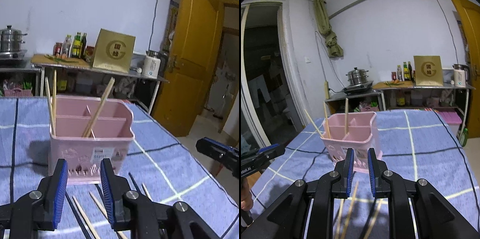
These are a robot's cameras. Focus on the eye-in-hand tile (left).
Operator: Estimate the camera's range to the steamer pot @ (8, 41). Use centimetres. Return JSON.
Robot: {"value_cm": 92.6}
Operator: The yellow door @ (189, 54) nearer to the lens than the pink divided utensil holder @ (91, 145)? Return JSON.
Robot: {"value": false}
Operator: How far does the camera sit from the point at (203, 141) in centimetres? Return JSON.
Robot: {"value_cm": 19.8}
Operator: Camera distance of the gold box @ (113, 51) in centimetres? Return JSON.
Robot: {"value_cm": 117.7}
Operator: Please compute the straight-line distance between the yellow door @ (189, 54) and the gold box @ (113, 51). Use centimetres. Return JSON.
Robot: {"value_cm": 90.0}
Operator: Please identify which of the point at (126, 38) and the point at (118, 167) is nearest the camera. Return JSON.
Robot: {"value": "point at (118, 167)"}
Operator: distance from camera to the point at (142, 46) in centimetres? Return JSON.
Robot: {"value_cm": 171.4}
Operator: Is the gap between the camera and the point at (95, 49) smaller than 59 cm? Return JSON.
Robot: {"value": false}
